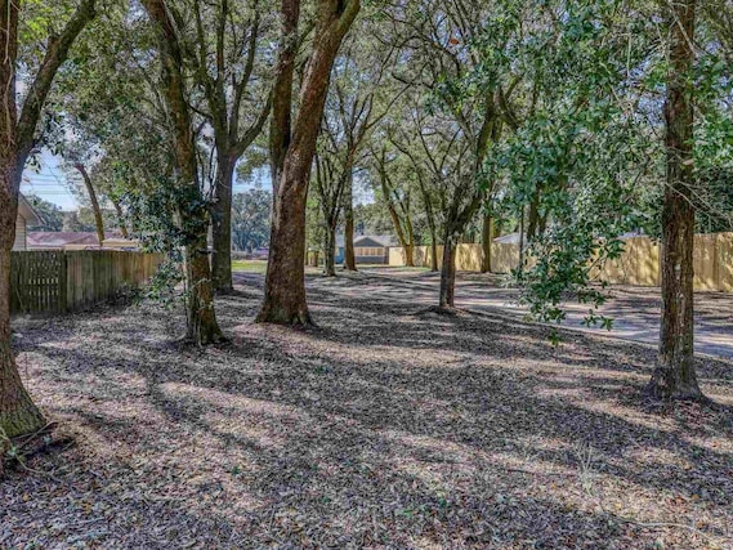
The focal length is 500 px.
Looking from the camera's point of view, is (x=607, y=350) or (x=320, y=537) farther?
(x=607, y=350)

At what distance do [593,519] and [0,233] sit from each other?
392 cm

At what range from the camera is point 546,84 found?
383 centimetres

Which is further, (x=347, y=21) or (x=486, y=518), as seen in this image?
(x=347, y=21)

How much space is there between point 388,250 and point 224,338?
4338 cm

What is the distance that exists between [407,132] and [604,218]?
56.6 feet

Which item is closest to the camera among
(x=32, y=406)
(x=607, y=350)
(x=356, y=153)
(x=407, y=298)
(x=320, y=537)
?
(x=320, y=537)

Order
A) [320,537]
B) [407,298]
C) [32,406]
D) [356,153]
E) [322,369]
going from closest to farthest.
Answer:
[320,537], [32,406], [322,369], [407,298], [356,153]

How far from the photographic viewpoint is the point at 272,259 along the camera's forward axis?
7.53m

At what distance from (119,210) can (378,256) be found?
44.2 meters

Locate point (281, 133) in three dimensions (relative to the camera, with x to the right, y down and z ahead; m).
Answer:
(-1.30, -2.17, 7.74)

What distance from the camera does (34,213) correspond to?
19838 millimetres

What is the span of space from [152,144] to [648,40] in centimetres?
632

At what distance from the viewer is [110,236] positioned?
45.2 m

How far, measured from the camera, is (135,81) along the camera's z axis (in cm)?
823

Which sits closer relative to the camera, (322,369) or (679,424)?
(679,424)

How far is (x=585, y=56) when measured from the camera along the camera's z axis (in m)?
3.35

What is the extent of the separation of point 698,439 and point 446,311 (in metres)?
6.16

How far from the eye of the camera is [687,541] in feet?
8.42

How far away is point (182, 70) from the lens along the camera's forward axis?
6.18 meters

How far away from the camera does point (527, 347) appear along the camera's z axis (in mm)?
7132

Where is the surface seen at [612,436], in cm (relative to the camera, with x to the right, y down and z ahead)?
(189, 124, 386)

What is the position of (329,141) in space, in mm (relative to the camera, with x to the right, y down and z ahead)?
(-1448, -5204, 19624)
